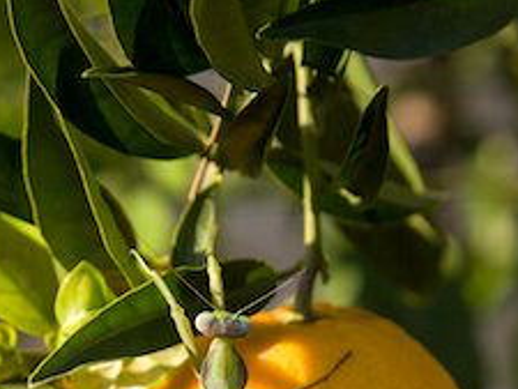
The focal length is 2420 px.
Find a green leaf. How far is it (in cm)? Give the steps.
Pixel: (150, 318)
Endpoints: (33, 374), (268, 268)
Apparent size = sqrt((268 - 33)^2 + (374 - 268)^2) = 258 px
Actual size ≈ 5.0 cm
Depth = focal length * actual size / apparent size = 2420 * 5.0 / 258 = 46.9 cm
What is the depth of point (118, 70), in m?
0.47
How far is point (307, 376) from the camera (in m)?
0.48
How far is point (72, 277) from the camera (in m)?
0.50
